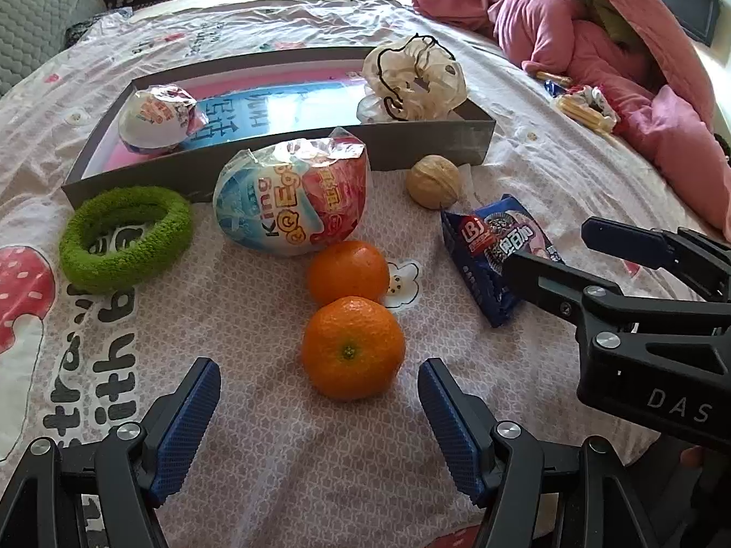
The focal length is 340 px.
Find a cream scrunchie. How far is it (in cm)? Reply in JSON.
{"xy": [415, 76], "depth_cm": 22.9}
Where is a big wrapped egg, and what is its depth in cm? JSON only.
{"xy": [293, 198], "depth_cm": 13.6}
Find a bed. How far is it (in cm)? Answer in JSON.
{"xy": [274, 472], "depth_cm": 10.7}
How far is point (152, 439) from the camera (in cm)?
6.9
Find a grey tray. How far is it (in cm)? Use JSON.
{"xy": [436, 141], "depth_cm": 20.7}
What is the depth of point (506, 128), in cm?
29.1
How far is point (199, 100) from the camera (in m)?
0.295
